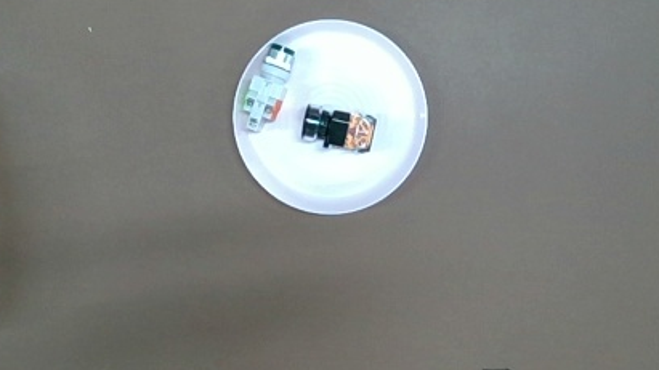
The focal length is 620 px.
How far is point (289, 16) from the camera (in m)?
0.60
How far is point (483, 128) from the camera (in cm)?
60.6
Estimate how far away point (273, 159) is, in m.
0.61
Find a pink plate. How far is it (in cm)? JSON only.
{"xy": [335, 185], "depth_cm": 61.0}
